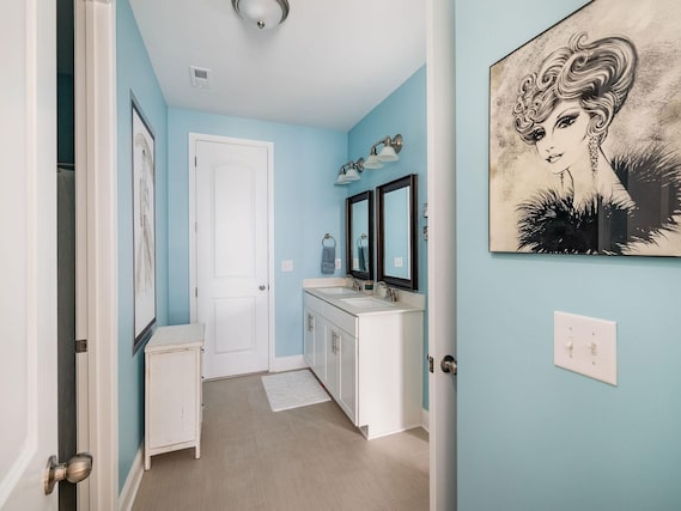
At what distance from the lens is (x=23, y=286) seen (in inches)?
21.2

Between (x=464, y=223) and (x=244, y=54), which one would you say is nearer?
(x=464, y=223)

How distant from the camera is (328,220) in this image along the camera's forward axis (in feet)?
12.2

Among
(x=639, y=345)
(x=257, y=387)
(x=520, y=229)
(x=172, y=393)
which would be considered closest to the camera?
(x=639, y=345)

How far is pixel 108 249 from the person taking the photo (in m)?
1.38

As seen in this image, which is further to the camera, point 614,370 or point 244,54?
point 244,54

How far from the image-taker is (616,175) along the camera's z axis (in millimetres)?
616

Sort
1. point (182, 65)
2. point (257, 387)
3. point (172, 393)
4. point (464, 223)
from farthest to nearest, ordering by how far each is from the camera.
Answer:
point (257, 387), point (182, 65), point (172, 393), point (464, 223)

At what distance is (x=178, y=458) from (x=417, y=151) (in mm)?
2639

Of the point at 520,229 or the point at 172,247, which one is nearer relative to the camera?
the point at 520,229

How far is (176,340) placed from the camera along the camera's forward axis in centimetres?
213

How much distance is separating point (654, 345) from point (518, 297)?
0.95 feet

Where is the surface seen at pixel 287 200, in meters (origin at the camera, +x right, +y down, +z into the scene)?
(-0.56, -0.59, 3.55)

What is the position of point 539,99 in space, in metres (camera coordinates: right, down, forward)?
(0.48, -0.37, 0.77)

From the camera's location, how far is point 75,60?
132 cm

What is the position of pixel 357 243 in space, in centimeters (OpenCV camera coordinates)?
(18, -12, 343)

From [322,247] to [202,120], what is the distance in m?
1.73

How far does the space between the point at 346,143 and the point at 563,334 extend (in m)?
3.42

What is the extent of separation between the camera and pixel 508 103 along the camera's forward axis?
0.85 meters

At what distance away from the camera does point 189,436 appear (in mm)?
2060

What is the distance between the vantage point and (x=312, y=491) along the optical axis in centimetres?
179

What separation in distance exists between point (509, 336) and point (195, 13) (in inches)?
89.5

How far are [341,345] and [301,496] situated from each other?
987 millimetres
